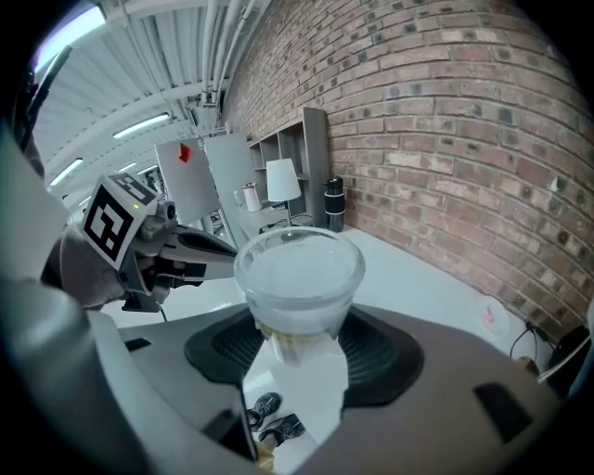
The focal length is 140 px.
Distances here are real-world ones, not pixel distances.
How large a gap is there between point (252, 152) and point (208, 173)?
1.930 ft

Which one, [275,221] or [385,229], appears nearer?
[385,229]

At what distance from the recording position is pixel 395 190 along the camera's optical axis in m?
0.45

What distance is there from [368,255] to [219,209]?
5.343 feet

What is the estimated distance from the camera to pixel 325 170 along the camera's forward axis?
0.66 metres

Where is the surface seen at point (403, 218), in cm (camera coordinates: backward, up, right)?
(-45.9, 6.9, 38.3)

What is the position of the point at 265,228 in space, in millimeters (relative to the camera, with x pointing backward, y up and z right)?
(-824, 49, -209)

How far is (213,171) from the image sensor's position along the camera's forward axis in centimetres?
131.0

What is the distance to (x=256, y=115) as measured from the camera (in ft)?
3.63

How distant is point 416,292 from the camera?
33.9 centimetres

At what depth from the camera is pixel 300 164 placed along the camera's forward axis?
83.8 cm

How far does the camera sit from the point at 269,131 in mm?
1026

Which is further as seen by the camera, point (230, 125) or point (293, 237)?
point (230, 125)

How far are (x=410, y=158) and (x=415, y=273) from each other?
0.39 metres

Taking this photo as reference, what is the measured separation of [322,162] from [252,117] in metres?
1.22

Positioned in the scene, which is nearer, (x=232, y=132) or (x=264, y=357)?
(x=264, y=357)

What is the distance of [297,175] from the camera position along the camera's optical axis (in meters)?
0.77
